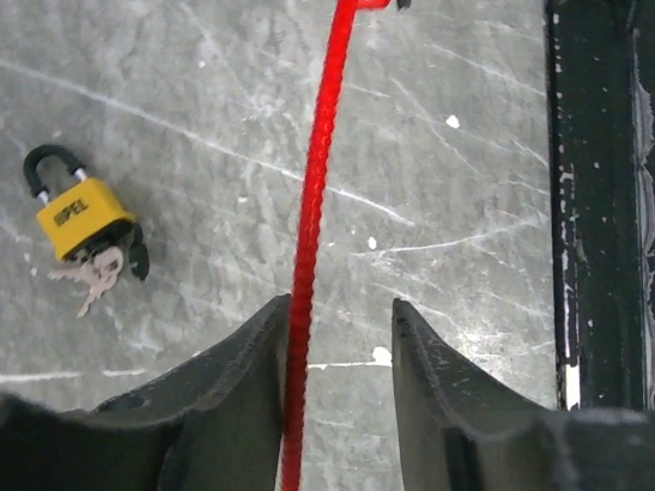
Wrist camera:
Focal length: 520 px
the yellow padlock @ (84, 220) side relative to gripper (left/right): left
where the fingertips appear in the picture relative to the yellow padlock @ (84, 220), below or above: below
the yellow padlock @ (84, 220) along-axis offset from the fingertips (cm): 13
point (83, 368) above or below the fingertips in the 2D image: below
